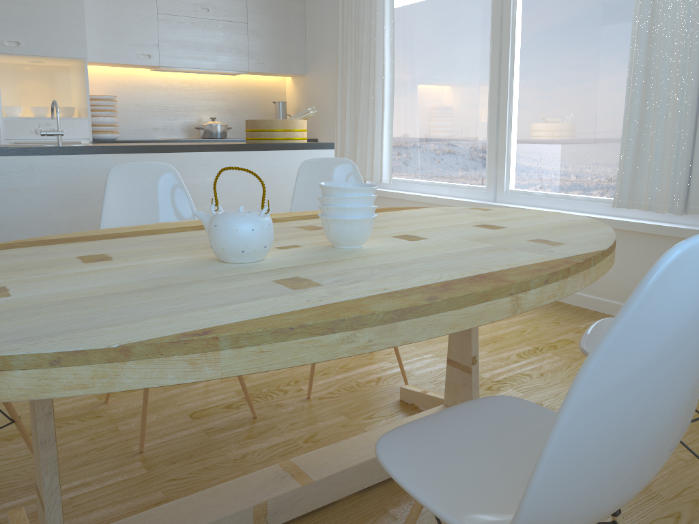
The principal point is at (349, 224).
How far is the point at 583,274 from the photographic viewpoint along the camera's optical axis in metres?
1.37

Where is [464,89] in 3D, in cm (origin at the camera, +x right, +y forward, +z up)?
(81, 426, 95)

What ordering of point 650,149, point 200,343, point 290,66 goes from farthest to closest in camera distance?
point 290,66 → point 650,149 → point 200,343

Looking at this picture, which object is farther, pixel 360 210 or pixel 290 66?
pixel 290 66

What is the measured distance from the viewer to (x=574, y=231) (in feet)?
5.78

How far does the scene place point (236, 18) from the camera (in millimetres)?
5290

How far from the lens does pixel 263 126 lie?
3540mm

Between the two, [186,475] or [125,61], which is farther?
[125,61]

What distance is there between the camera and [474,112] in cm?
420

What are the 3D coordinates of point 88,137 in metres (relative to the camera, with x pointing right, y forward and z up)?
(-1.96, 4.54, 0.65)

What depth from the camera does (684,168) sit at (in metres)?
2.87

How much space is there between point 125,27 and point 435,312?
14.8ft

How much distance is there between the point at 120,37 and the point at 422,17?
93.1 inches

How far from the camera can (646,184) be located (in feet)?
9.98

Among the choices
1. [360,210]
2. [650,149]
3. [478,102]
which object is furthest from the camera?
[478,102]

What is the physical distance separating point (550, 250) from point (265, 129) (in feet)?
7.74

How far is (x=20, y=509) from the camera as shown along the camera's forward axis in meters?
1.56

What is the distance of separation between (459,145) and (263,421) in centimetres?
277

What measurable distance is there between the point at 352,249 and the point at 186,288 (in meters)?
0.49

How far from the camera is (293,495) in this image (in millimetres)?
1572

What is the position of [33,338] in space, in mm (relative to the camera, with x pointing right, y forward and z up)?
(-447, 854, -163)

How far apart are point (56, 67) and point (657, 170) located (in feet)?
14.5

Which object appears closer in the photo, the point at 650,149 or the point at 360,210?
the point at 360,210
